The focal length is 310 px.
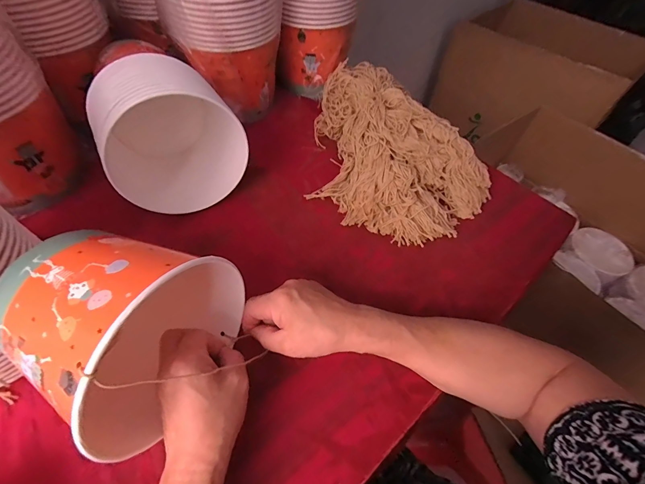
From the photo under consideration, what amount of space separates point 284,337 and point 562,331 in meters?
0.642

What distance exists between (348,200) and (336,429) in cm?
29.8

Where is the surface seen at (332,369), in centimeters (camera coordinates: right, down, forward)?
(1.1, 13.9, 33.7)

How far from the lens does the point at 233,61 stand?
477 millimetres

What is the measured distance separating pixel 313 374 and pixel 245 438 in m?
0.089

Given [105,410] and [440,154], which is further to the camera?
[440,154]

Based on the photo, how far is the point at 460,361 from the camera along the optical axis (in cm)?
29.9

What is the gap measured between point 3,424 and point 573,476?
49.6cm

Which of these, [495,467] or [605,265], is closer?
[495,467]

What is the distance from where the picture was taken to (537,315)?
66.8cm

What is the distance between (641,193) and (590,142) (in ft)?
0.667

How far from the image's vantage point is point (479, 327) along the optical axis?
327 mm

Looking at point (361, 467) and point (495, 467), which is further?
point (495, 467)

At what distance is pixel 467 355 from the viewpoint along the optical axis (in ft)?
0.987

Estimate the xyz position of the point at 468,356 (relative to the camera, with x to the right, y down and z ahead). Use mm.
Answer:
(141, 111, 300)

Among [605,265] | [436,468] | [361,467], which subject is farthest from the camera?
[605,265]

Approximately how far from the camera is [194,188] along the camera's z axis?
45.3cm

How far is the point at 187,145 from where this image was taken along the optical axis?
478 millimetres

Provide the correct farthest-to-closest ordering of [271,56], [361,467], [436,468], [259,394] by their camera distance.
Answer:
[436,468]
[271,56]
[259,394]
[361,467]

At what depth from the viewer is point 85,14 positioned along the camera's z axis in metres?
0.447

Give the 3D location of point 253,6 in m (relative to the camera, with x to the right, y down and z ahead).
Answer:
(-0.098, -0.334, 0.439)

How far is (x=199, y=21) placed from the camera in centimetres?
41.6

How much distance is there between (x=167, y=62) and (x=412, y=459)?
65.5cm
